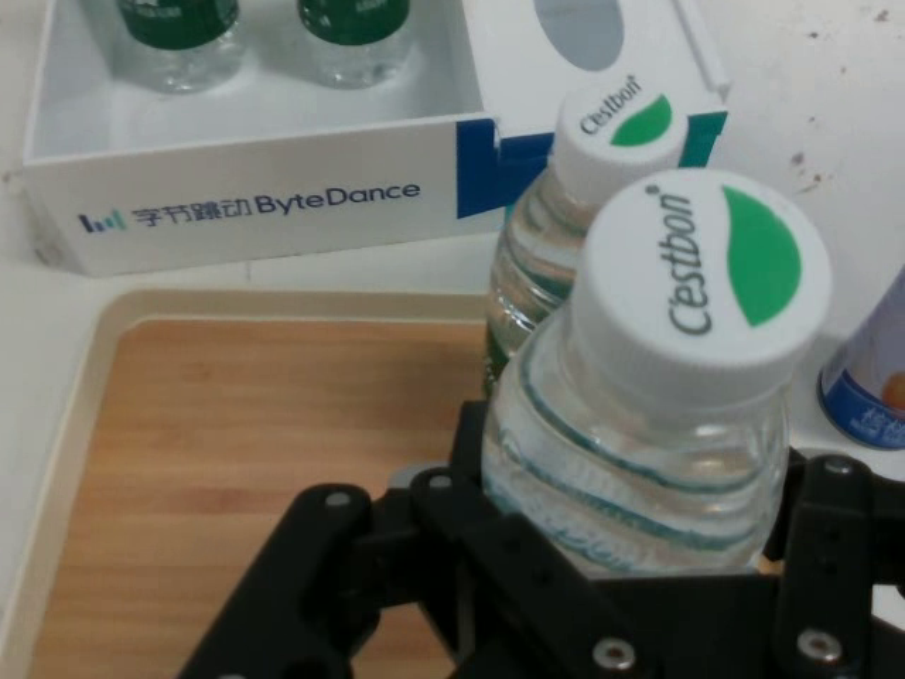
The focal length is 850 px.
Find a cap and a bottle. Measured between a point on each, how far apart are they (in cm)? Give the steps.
Cap: at (620, 128), depth ≈ 21.6 cm
Bottle: at (591, 456), depth ≈ 13.6 cm
Difference in the image plane ≈ 7.4 cm
Depth difference = 21.6 − 13.6 = 8.0 cm
Straight-line distance = √(difference in the image plane² + depth difference²) = √(7.4² + 8.0²) = 10.9 cm
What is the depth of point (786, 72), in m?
0.491
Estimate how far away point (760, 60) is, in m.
0.497
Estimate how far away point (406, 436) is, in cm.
36.8
